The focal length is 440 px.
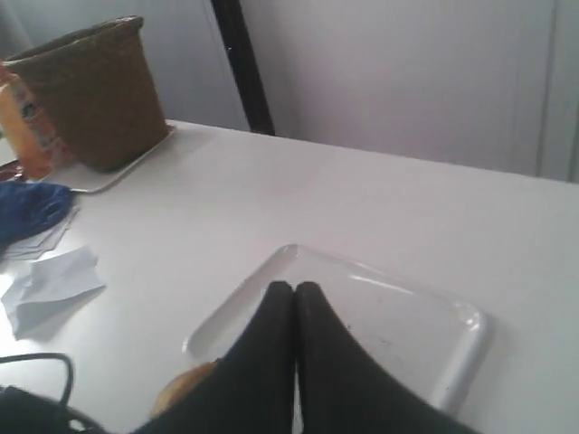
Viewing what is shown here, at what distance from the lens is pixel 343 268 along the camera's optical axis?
518 millimetres

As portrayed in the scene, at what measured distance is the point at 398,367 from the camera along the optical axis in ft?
1.32

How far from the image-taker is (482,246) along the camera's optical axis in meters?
0.51

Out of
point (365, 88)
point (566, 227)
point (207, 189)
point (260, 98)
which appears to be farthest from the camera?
point (260, 98)

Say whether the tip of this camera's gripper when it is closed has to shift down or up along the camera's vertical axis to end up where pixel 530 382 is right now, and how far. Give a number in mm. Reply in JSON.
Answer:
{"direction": "down", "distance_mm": 121}

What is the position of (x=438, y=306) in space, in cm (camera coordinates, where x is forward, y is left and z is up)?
(44.9, -15.0, -10.9)

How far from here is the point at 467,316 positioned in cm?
43.2

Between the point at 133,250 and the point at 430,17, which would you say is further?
the point at 430,17

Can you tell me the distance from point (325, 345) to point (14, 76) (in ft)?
3.02

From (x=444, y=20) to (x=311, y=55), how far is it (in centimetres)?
29.0

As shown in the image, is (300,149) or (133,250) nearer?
(133,250)

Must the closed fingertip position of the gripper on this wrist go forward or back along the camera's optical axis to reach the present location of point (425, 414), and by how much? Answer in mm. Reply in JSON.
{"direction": "back", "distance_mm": 55}

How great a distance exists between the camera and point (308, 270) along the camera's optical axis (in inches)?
20.74

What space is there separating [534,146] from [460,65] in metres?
0.21

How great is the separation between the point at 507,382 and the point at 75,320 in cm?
46.3

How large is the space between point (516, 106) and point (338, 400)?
88.6 centimetres

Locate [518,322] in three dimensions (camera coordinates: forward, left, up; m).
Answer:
(0.421, -0.216, -0.117)

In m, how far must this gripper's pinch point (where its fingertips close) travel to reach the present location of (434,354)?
0.34

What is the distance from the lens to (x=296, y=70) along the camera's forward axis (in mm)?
1030

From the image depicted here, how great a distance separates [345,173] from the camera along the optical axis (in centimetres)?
69.3

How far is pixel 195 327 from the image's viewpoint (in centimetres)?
48.8

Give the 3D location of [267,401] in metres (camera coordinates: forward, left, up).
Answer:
(0.066, 0.003, -0.030)

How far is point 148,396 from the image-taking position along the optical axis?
429 mm

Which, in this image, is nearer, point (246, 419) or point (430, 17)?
point (246, 419)

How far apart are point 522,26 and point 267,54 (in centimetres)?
54.2

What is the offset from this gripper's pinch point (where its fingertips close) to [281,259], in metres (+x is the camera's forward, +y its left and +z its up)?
(0.430, 0.008, -0.045)

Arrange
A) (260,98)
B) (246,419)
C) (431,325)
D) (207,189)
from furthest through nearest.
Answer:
1. (260,98)
2. (207,189)
3. (431,325)
4. (246,419)
